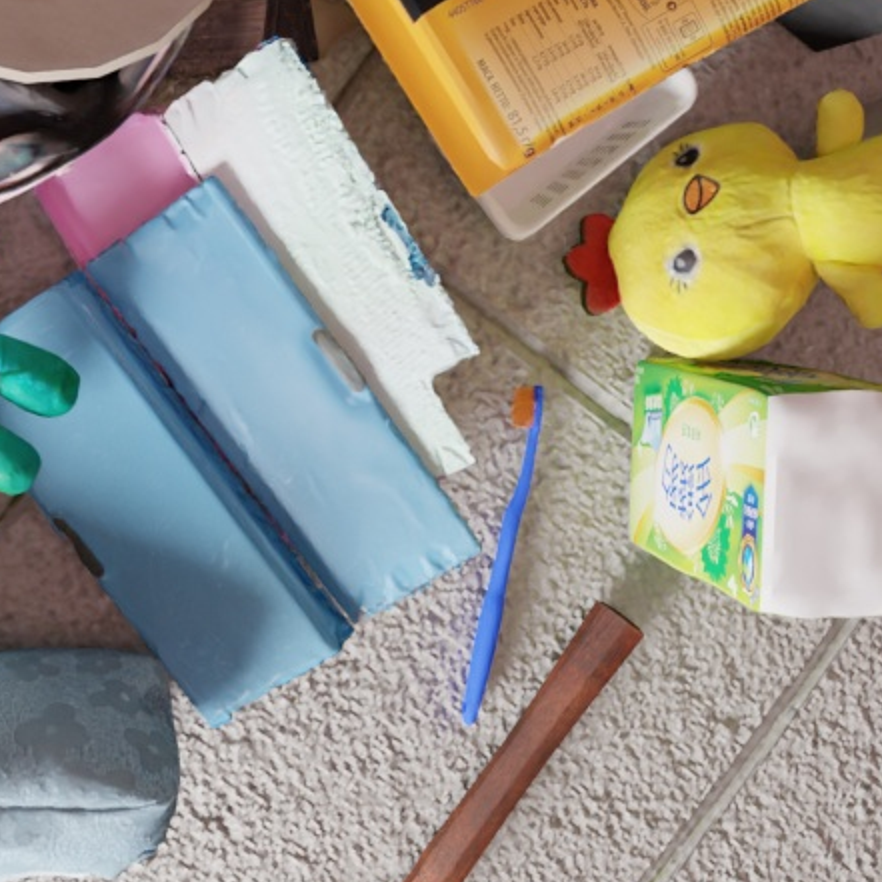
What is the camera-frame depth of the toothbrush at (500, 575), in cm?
96.5
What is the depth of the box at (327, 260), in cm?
89.5
